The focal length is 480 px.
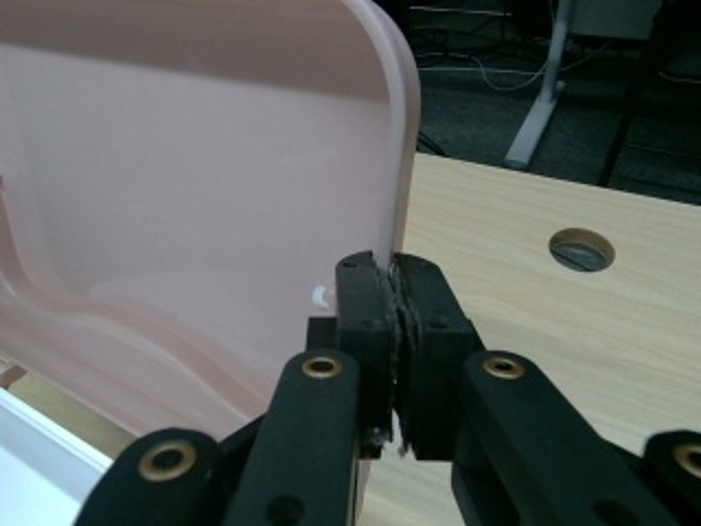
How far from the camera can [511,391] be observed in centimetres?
6.5

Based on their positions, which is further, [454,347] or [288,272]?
[288,272]

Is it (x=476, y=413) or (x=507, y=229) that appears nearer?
(x=476, y=413)

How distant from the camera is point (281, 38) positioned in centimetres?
12.4

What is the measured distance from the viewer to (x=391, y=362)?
79mm

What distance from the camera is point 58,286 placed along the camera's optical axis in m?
0.22

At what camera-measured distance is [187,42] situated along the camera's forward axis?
148 mm

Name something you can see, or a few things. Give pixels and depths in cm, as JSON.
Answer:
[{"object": "lid", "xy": [163, 143], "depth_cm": 16.9}]

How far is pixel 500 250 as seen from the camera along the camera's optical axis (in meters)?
0.40

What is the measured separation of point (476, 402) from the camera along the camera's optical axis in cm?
6.6

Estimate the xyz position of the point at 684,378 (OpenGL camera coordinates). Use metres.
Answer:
(0.215, -0.074, -0.309)

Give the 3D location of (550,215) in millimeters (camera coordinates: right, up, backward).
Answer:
(174, 41, -418)

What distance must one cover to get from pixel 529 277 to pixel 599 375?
0.09m

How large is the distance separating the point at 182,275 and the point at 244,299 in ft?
0.10

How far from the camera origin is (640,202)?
41.8cm

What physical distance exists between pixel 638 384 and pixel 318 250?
26.7cm

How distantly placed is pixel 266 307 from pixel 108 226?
0.08 meters

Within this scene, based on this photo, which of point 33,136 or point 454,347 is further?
point 33,136
